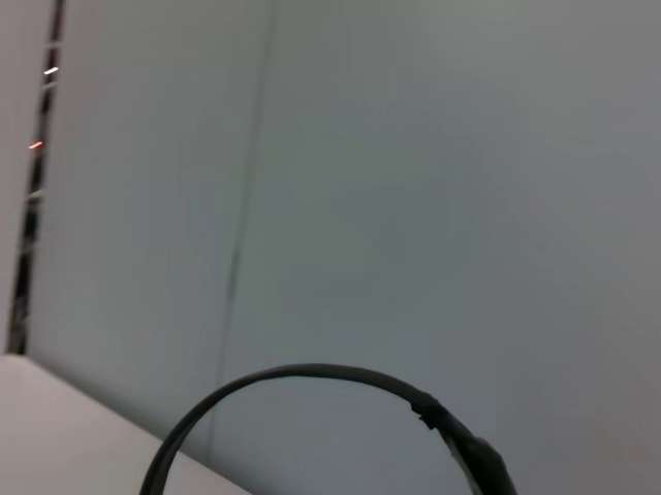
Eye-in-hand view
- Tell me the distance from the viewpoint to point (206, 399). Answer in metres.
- 0.597 m
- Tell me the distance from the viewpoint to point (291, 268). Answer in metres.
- 0.537 m
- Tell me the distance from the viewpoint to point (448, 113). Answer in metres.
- 0.441 m
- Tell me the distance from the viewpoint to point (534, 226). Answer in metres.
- 0.399 m
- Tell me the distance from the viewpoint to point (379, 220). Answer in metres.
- 0.478 m
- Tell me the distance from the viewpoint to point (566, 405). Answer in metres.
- 0.382 m
